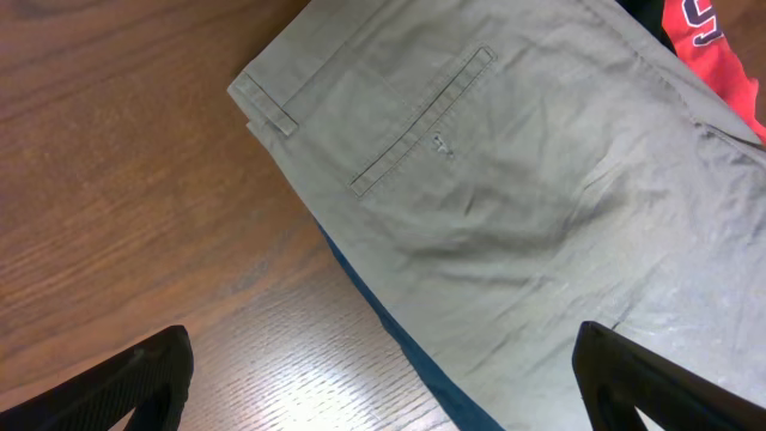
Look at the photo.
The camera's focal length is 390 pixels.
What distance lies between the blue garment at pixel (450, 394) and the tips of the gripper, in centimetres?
approx 24.3 cm

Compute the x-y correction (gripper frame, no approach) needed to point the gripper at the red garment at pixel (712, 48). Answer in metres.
Aligning the claw with the red garment at pixel (712, 48) in the gripper's frame takes 0.275 m right and 0.063 m up.

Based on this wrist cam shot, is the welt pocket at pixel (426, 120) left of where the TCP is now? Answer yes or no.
no

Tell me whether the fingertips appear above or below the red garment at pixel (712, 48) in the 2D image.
In the 2D image, the fingertips are below the red garment at pixel (712, 48).

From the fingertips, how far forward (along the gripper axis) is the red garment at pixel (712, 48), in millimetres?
Estimated 279 mm.

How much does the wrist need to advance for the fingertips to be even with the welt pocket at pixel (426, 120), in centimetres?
20.4 cm in the pointing direction.

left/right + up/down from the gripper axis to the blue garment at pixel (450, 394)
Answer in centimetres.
It's 5.5 cm right and 18.5 cm down in the gripper's frame.

